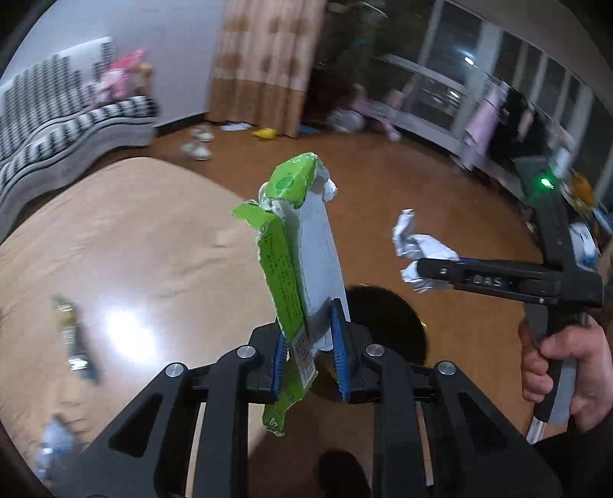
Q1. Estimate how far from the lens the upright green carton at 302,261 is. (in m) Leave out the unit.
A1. 0.099

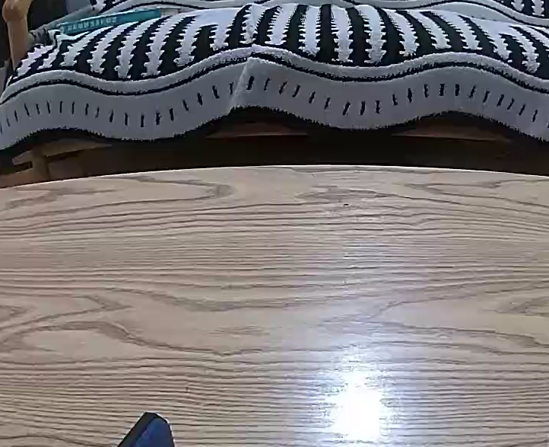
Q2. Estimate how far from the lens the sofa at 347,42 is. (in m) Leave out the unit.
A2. 0.841

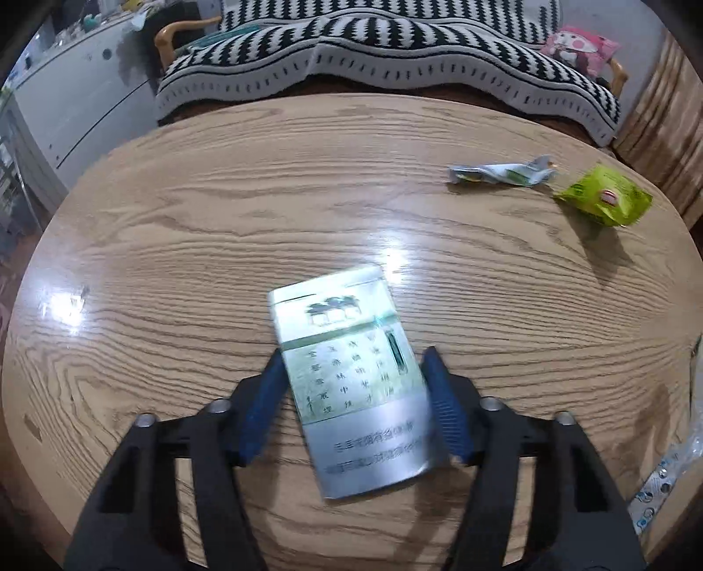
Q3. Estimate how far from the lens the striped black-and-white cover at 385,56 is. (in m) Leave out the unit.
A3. 0.519

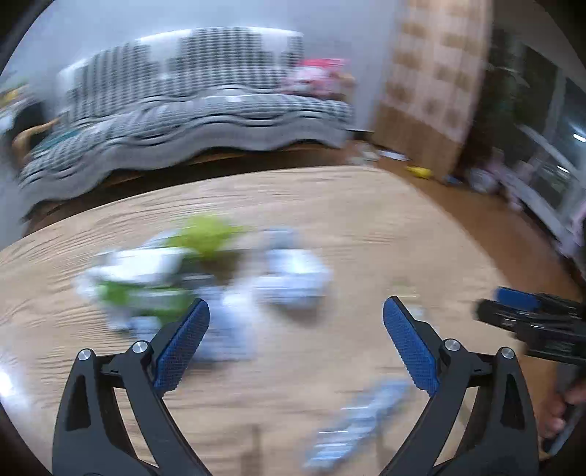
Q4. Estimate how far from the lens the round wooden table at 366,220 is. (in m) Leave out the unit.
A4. 0.357

